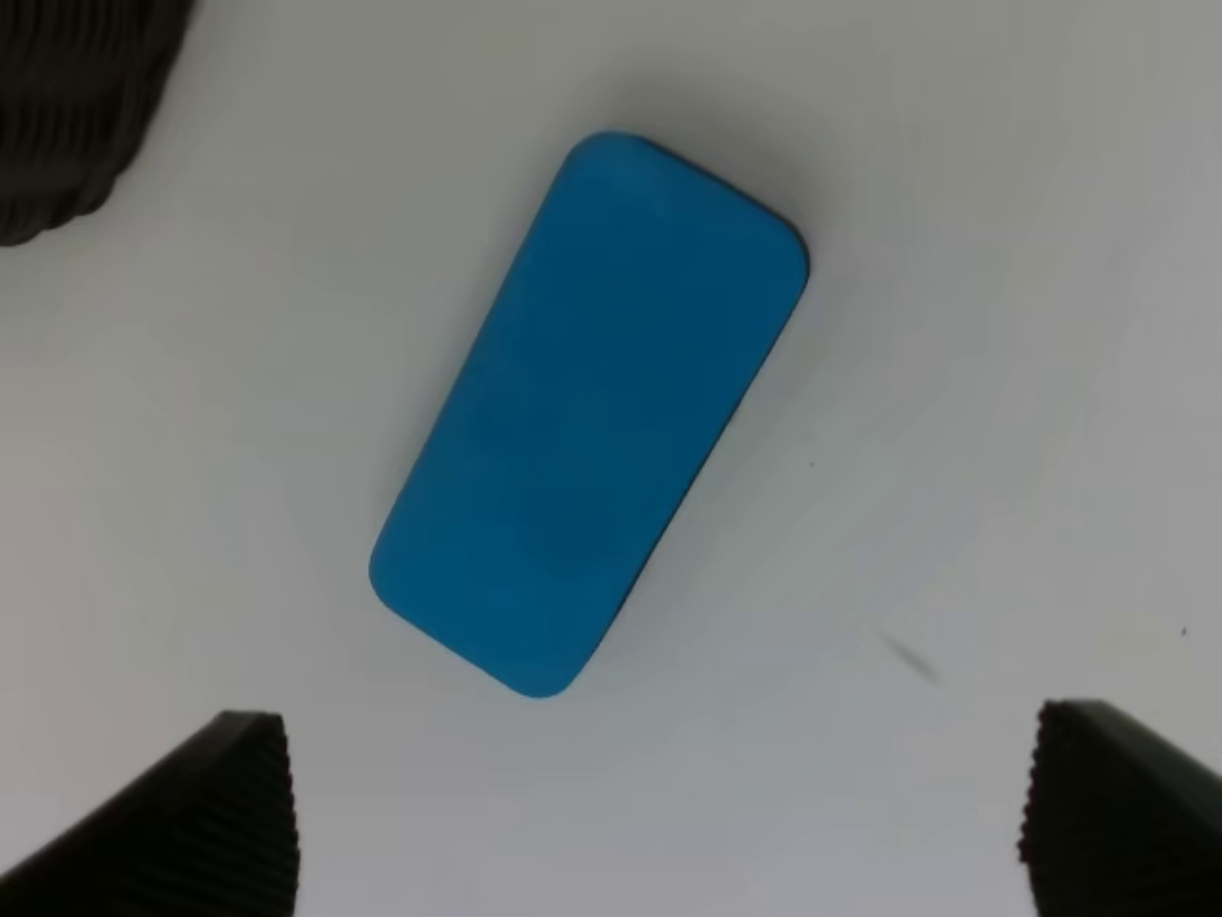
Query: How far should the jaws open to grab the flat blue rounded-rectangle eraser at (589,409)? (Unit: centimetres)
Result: 5.1 centimetres.
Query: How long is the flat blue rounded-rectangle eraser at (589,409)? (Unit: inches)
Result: 4.4 inches.
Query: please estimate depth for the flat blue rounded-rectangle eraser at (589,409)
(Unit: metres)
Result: 0.226 metres.
